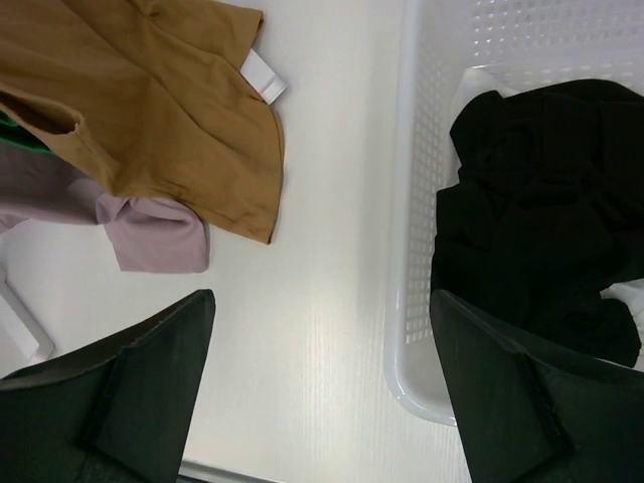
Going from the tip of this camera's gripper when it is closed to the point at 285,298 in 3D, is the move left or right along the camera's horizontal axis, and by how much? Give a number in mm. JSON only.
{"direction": "left", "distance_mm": 44}

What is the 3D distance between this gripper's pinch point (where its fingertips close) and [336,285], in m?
0.274

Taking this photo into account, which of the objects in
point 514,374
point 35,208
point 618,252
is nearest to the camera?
point 514,374

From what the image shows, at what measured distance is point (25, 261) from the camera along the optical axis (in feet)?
1.933

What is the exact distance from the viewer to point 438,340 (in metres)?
0.142

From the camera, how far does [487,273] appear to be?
307 mm

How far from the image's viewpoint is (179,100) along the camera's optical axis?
0.474 metres

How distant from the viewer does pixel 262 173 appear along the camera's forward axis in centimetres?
44.3

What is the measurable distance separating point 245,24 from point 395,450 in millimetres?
493

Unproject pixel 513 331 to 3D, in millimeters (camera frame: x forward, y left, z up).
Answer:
(100, -48, -22)

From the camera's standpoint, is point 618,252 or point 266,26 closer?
point 618,252

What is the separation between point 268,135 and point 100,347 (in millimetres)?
387

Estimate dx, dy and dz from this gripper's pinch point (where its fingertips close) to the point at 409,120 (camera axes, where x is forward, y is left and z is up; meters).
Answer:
(0.151, -0.065, 0.115)

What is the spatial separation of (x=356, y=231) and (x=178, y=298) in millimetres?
241

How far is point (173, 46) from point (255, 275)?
0.297m

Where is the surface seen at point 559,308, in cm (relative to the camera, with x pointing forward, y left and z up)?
(29.9, -17.9, -4.8)

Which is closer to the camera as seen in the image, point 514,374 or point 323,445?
point 514,374

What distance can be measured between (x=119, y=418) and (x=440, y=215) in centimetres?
30.2

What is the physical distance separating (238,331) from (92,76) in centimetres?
30.8

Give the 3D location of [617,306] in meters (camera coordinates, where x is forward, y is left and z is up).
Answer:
(0.309, -0.231, -0.048)

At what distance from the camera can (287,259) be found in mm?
442

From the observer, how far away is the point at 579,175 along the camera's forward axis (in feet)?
0.887

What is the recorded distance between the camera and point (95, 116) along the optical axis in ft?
1.293

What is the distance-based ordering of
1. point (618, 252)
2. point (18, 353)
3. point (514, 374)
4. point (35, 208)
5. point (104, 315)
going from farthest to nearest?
point (18, 353)
point (104, 315)
point (35, 208)
point (618, 252)
point (514, 374)

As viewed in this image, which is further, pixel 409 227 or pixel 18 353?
pixel 18 353

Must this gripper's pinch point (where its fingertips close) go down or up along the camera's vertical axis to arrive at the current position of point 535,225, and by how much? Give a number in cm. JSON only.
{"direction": "up", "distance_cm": 3.4}

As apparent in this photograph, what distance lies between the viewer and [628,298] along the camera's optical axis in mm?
312
